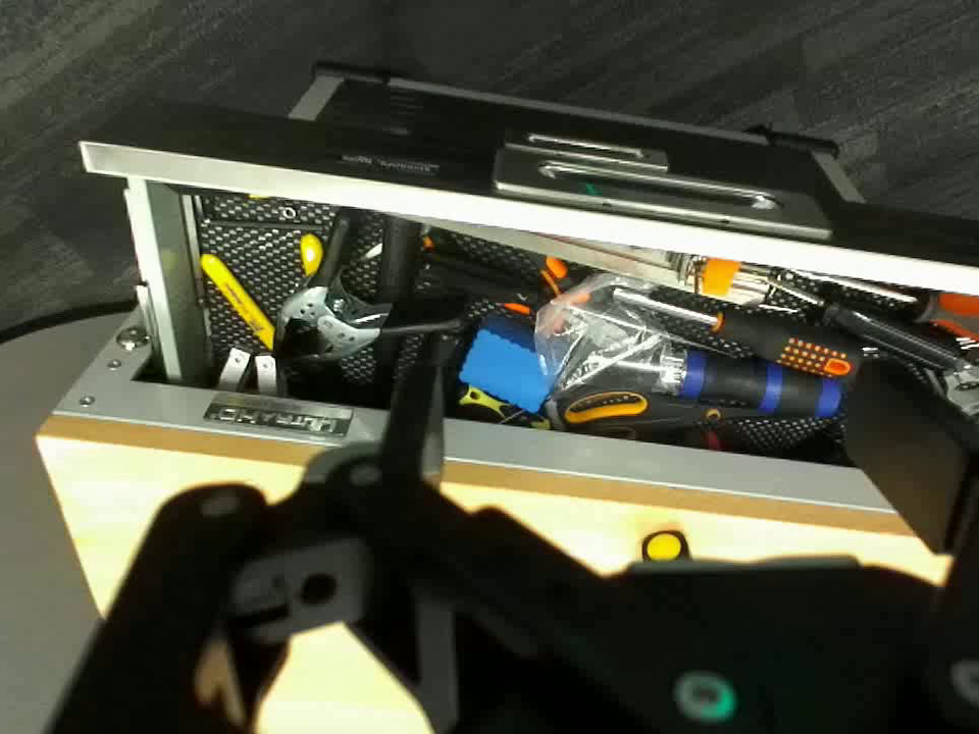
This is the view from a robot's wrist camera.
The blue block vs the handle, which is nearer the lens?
The handle
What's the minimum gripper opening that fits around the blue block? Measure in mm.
62 mm
